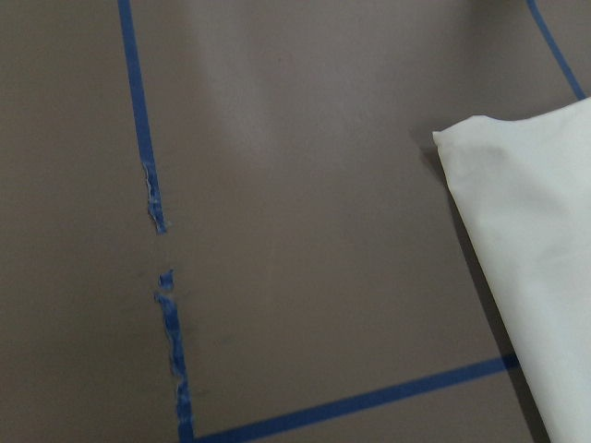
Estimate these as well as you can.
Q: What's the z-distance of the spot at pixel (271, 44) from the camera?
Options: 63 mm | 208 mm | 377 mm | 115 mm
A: 377 mm
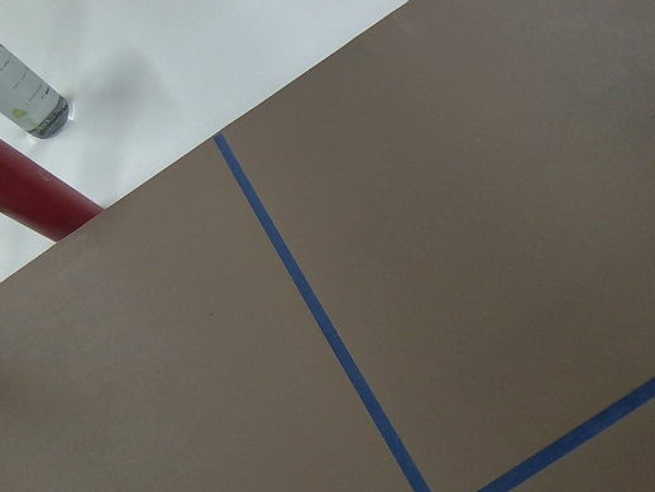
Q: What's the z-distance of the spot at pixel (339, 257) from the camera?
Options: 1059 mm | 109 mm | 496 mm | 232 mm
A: 496 mm
